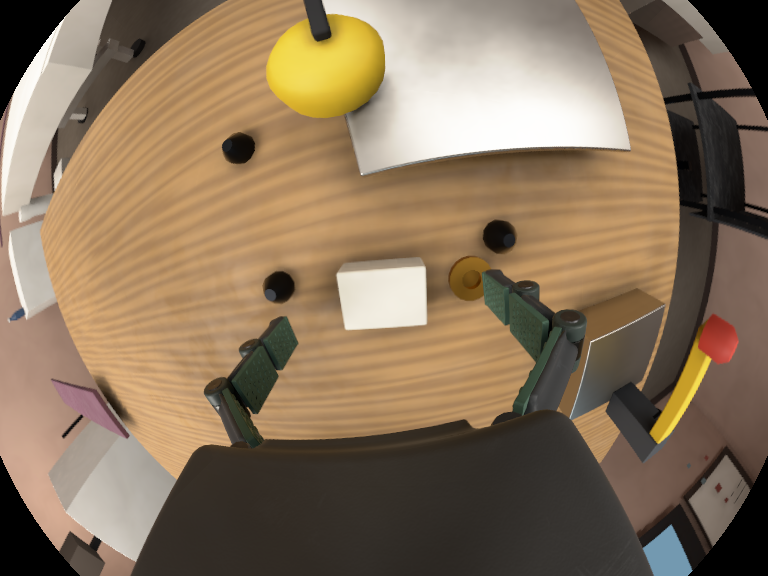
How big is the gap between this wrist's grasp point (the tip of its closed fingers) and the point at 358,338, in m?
0.06

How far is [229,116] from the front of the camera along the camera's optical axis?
0.15m

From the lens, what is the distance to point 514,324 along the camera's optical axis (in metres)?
0.12

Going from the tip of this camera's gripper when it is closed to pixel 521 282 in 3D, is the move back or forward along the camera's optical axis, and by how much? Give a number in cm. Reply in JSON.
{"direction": "back", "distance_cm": 4.4}

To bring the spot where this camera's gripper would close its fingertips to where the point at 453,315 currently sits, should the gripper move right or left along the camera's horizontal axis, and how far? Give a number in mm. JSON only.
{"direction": "right", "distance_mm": 58}

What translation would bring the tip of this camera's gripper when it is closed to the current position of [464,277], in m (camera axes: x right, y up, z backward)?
(0.064, 0.024, -0.024)

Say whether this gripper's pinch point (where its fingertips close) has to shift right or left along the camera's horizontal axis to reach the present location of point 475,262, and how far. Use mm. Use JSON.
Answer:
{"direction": "right", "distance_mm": 69}

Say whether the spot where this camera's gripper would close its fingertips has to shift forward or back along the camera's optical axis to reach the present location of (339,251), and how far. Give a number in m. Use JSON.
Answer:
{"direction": "forward", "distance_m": 0.019}

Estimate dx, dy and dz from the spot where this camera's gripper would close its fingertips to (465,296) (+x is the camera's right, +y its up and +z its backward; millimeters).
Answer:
(64, 9, -23)

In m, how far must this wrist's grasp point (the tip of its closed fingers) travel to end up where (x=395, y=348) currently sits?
0.06

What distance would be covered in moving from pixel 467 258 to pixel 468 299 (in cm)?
3.4

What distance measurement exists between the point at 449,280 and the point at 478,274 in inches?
1.01

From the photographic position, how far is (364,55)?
0.08m

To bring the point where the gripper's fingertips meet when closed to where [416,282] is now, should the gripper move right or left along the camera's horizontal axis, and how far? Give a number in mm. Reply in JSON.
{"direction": "right", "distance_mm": 21}

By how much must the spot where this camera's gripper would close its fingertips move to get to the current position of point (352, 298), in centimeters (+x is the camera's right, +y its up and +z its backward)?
(-2.2, 0.8, -0.2)

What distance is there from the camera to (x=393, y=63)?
0.349 feet

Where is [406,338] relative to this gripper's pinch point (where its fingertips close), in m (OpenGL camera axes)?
(0.019, -0.028, -0.044)

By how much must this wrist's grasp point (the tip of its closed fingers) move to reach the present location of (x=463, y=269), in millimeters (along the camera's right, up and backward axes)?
(60, 30, -16)

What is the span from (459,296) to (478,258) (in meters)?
0.03

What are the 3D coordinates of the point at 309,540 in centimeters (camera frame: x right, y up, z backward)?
(-1.2, -3.9, -2.4)
